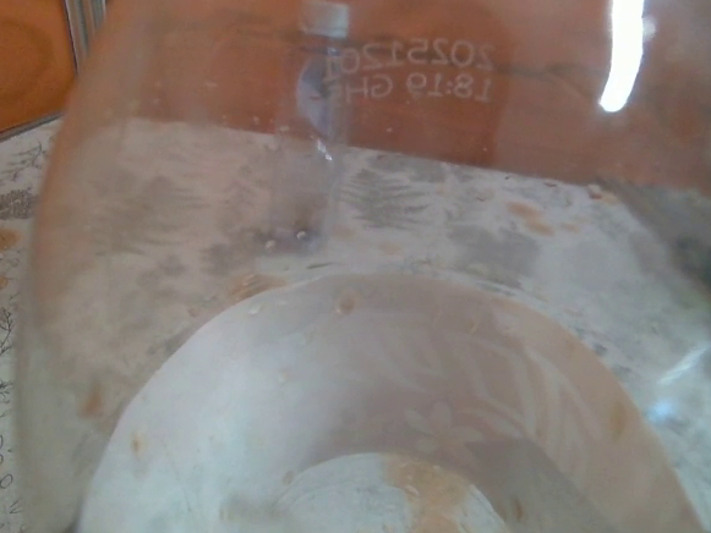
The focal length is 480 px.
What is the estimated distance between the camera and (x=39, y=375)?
253 mm

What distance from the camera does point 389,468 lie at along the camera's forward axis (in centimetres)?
23.1

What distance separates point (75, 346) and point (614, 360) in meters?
0.344

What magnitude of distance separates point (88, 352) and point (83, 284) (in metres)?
0.061

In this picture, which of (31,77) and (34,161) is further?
(31,77)

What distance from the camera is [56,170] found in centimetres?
44.4

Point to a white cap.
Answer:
(327, 18)

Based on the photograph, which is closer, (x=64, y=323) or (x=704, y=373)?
(x=64, y=323)

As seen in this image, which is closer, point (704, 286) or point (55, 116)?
point (704, 286)

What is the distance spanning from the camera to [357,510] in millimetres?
211

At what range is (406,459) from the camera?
23.8cm

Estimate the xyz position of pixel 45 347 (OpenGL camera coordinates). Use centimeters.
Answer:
(-17.3, -4.6, -26.9)

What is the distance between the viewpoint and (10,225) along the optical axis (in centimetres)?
37.1

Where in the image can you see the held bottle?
(379,383)

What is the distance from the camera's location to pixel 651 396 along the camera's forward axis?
29.8 cm

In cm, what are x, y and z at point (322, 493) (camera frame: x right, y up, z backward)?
(-1.5, -10.4, -21.6)

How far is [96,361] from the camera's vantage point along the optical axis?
26.2 cm

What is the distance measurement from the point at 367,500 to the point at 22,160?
0.466 metres

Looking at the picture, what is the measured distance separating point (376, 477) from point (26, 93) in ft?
2.061
